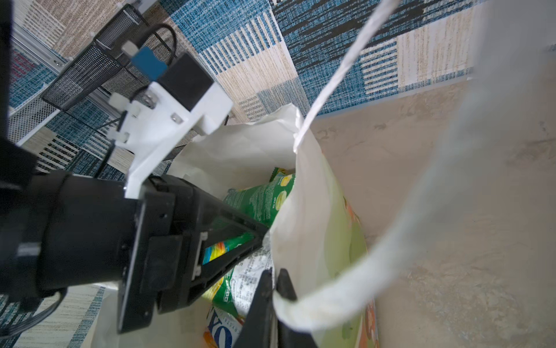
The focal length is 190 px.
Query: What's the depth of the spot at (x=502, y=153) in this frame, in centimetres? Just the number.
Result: 29.2
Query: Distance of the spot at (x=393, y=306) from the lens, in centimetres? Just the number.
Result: 25.9
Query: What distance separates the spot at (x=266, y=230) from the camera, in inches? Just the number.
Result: 6.6
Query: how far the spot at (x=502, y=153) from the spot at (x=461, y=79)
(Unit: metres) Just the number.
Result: 0.181
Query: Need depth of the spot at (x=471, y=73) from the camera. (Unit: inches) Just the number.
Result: 15.4
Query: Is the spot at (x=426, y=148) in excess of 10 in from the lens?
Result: yep
